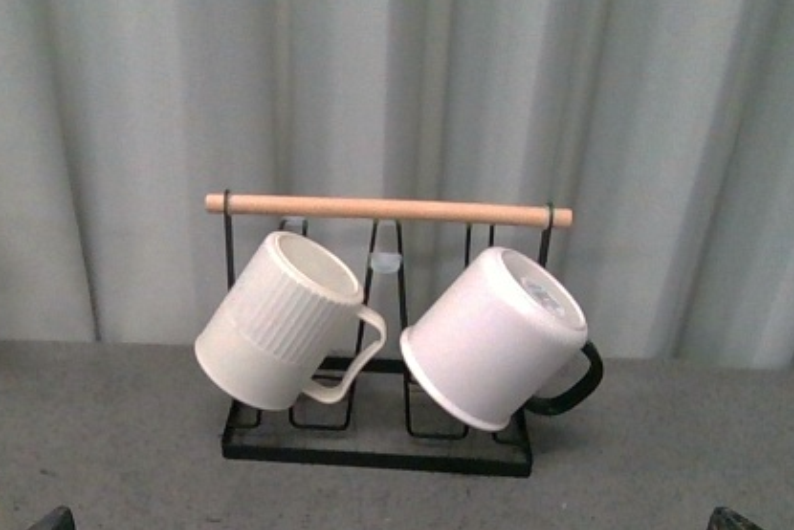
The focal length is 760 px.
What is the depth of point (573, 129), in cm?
62.3
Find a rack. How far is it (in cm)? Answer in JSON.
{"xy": [402, 433], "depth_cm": 58.4}
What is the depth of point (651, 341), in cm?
68.9
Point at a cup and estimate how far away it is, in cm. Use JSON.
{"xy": [293, 301], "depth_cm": 47.3}
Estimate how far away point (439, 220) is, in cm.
52.6
